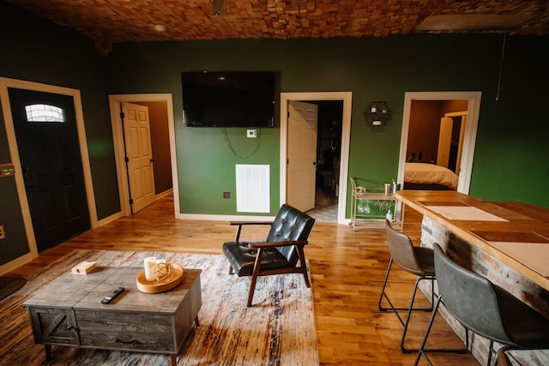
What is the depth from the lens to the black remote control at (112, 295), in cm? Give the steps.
Edges: (102, 304), (122, 287)
Actual size across the line of sight ≈ 17.5 cm
Size in pixels = √((122 − 102)² + (304 − 287)²) = 26 px
Focal length ≈ 260 px
Distance = focal length × actual size / size in pixels = 260 × 17.5 / 26 = 175.0 cm
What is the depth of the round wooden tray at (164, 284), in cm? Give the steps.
Edges: (136, 285), (184, 272)
Actual size across the line of sight ≈ 34.0 cm
Size in pixels = √((184 − 136)² + (285 − 272)²) = 50 px
Distance = focal length × actual size / size in pixels = 260 × 34.0 / 50 = 176.8 cm
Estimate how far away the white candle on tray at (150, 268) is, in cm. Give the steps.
Edges: (149, 256), (149, 281)
Actual size across the line of sight ≈ 17.3 cm
Size in pixels = 281 − 256 = 25 px
Distance = focal length × actual size / size in pixels = 260 × 17.3 / 25 = 179.9 cm
